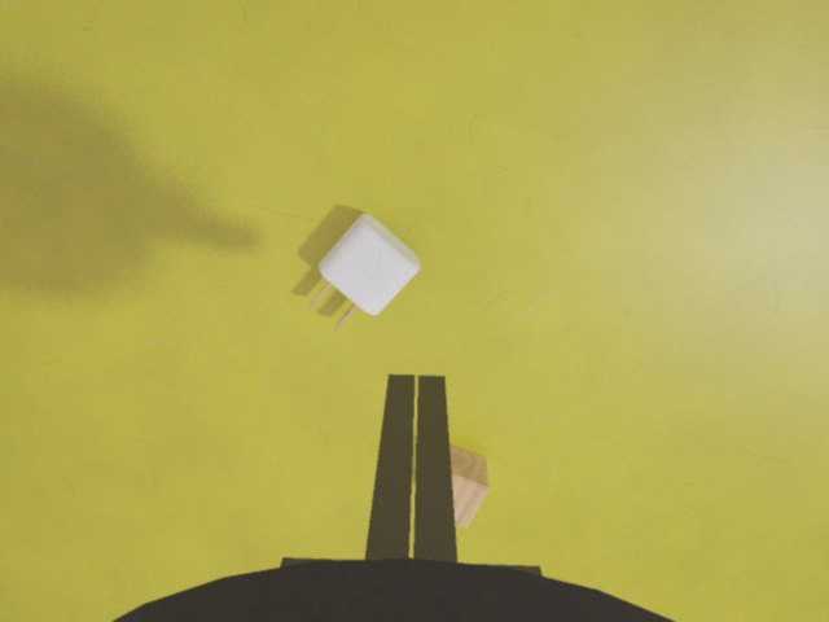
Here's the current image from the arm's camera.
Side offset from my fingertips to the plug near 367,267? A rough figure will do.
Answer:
Estimate: 18 mm to the left.
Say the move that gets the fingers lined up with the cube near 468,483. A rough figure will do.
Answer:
Go 20 mm to the right and 78 mm down.
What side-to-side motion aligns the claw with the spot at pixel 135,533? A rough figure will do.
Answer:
Something like 134 mm to the left.
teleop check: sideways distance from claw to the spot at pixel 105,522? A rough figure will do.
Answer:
147 mm to the left to line up with the spot at pixel 105,522.
